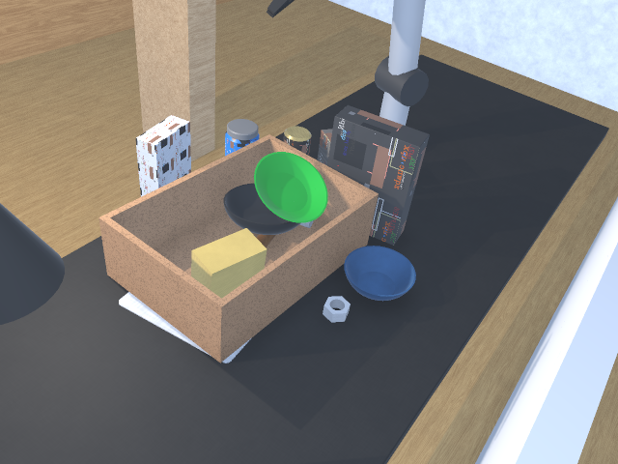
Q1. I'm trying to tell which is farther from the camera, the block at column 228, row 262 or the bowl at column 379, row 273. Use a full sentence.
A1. Checking the block at column 228, row 262 against the bowl at column 379, row 273, the farther from the camera turns out to be the bowl.

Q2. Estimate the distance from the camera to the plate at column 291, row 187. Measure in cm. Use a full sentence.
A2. The depth at the plate at column 291, row 187 is 105.3 centimeters.

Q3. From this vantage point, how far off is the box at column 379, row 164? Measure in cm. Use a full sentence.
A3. Along the camera's viewing axis, the box at column 379, row 164 is 103.7 centimeters out.

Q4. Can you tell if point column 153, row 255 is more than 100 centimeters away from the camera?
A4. No.

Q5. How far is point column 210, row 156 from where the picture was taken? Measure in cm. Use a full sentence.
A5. From the lens, point column 210, row 156 is about 259.2 centimeters away.

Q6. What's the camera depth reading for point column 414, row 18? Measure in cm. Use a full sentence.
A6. From where the picture was taken, point column 414, row 18 is about 117.7 centimeters away.

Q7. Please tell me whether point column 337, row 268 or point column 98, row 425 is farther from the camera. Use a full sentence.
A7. Between point column 98, row 425 and point column 337, row 268, the one that lies farther from the camera is point column 337, row 268.

